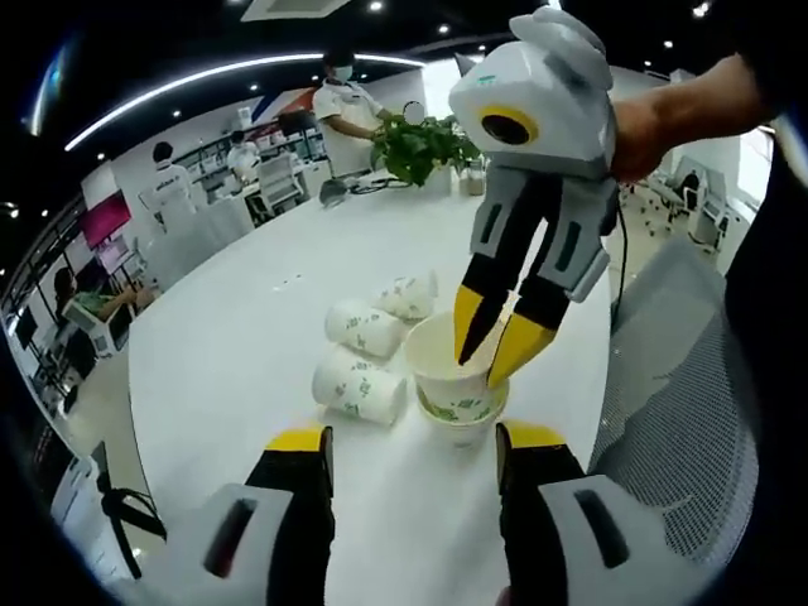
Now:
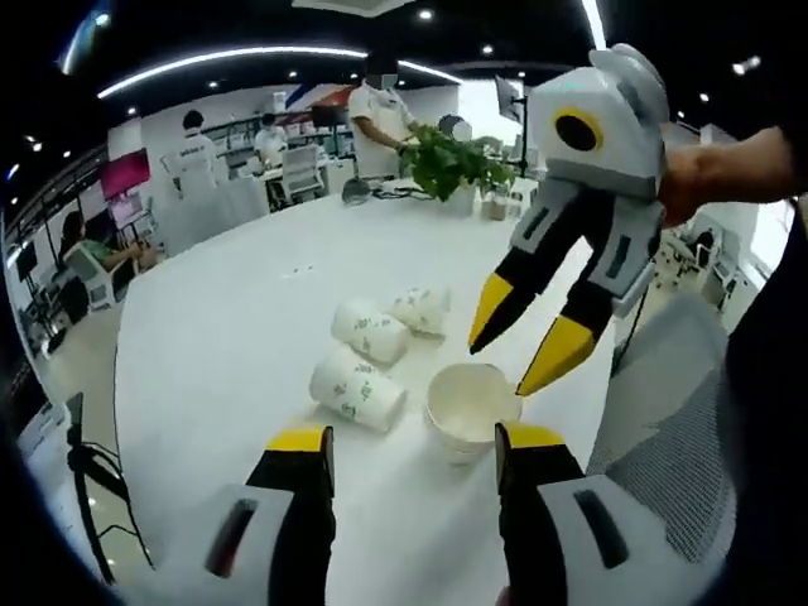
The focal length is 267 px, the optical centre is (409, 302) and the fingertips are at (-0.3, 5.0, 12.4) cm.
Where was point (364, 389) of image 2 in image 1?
[363, 386]
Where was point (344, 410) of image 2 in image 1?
[347, 409]
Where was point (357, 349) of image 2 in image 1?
[353, 347]
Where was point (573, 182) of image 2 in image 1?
[521, 170]
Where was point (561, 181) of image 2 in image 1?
[508, 170]
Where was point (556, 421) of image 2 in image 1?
[556, 391]
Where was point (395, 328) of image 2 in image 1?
[386, 322]
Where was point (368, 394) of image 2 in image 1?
[367, 390]
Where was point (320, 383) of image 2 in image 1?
[321, 386]
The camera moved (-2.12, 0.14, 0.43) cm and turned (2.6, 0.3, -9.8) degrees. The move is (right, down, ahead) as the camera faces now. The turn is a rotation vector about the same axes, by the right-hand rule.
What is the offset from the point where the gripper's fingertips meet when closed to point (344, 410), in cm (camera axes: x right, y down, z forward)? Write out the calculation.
In image 1: (347, 409)
Lens distortion: too large to triangulate
Estimated depth: about 24.3 cm
Right of the camera: about -6.5 cm
Down from the camera: about 10.7 cm
From the fingertips = (right, down, depth) - fingertips = (-6.5, 10.7, 24.3) - (-0.3, 5.0, 12.4) = (-6.2, 5.7, 11.9) cm
Between the fingers? no
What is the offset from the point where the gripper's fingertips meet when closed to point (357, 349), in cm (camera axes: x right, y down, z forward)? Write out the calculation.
In image 1: (353, 347)
Lens distortion: too large to triangulate
Estimated depth: about 33.1 cm
Right of the camera: about -6.6 cm
Down from the camera: about 5.9 cm
From the fingertips = (right, down, depth) - fingertips = (-6.6, 5.9, 33.1) - (-0.3, 5.0, 12.4) = (-6.3, 0.9, 20.7) cm
Between the fingers? no
